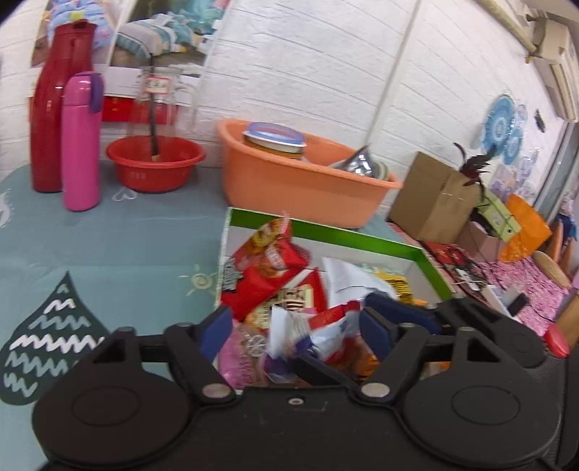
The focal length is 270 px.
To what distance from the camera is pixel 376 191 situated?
0.413 m

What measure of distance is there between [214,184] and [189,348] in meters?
0.439

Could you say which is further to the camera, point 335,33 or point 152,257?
point 335,33

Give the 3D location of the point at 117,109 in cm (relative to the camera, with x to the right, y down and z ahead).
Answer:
(-33.5, -25.7, 36.8)

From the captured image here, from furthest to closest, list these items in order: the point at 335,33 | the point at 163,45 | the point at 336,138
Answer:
the point at 336,138, the point at 335,33, the point at 163,45

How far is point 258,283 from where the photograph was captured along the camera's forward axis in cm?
21.2

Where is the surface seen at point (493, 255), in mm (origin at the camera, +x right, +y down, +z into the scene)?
(742, 29, 813)

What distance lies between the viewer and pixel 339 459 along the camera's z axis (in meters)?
0.039

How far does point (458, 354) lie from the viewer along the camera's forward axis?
0.069 m

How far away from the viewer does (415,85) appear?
579 mm

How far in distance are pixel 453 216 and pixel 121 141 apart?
0.895 metres

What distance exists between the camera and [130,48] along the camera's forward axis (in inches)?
12.03

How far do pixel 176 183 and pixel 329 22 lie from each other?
18.06 inches

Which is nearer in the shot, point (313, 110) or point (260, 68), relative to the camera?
point (260, 68)

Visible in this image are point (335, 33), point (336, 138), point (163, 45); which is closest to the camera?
point (163, 45)

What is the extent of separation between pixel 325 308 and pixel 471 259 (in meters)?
0.806

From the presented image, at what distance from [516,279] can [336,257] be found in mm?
1020

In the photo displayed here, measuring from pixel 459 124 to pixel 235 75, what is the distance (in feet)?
2.394

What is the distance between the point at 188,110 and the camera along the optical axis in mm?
429

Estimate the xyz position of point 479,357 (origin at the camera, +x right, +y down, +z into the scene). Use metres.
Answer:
(0.064, 0.038, 0.072)

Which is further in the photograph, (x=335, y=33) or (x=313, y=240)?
(x=335, y=33)

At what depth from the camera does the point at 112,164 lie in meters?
0.416

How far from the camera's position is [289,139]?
0.404 meters
